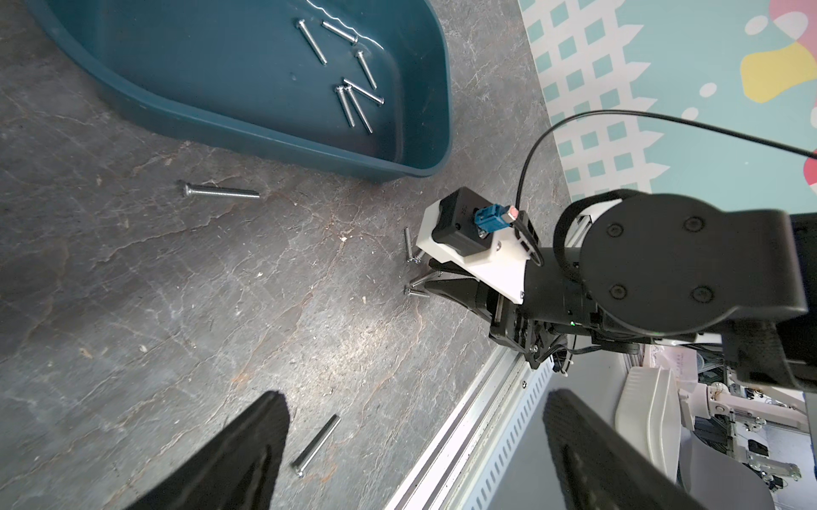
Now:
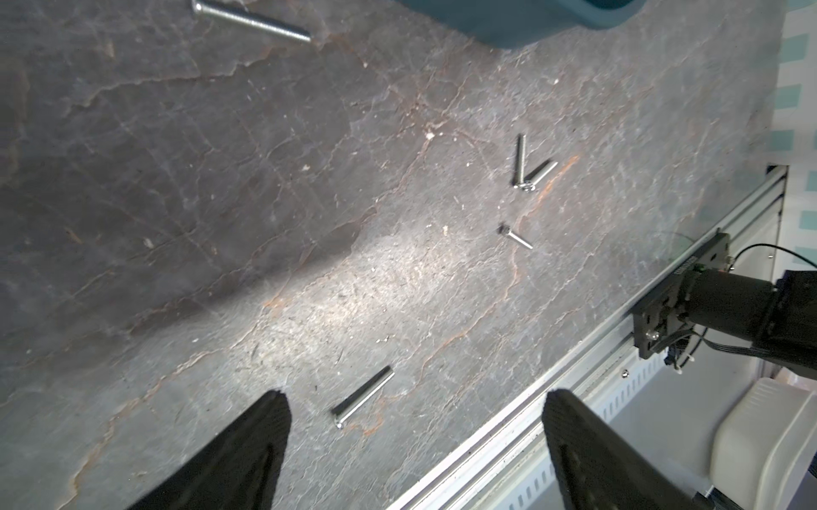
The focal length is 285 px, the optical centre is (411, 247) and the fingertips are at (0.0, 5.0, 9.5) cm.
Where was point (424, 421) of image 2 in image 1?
[371, 459]
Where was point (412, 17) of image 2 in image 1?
[322, 173]
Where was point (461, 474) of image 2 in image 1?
[411, 507]
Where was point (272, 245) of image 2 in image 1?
[237, 333]
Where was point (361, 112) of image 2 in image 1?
[295, 232]
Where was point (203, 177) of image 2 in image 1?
[186, 293]
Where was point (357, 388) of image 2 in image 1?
[312, 440]
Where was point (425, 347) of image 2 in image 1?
[362, 393]
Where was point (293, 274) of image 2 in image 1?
[254, 352]
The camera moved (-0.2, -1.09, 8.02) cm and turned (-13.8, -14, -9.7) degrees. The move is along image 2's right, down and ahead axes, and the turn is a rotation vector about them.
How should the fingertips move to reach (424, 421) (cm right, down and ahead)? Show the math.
In image 1: (371, 459)
Lens distortion: small
Without the rotation = (371, 459) rotated by (13.8, 14, 9.7) degrees = (417, 362)
Parallax in y = 362 - 421 = -59 px
Pixels from centre = 362 - 247 = 115 px
Depth = (focal length * move down - pixels from centre * move ahead) / parallax = (285 * (-1.09) - 115 * 8.02) / (-59) = (-310.65 - 922.3) / (-59) = -1232.95 / (-59) = 20.9 cm
Right of the camera ~ 1.0 cm
Down from the camera ~ 12.0 cm
Offset = (right, down, depth) - fingertips = (1.0, 12.0, 20.9) - (0.0, 5.0, 9.5) = (1.0, 7.0, 11.4) cm
Between the fingers? no
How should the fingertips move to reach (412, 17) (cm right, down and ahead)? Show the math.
In image 1: (322, 173)
Lens distortion: small, but non-square pixels can throw off triangulation
Estimated depth ~ 14.8 cm
Right of the camera ~ 0.0 cm
Down from the camera ~ -11.2 cm
Offset = (right, down, depth) - fingertips = (0.0, -11.2, 14.8) - (0.0, 5.0, 9.5) = (0.0, -16.2, 5.3) cm
Between the fingers? no
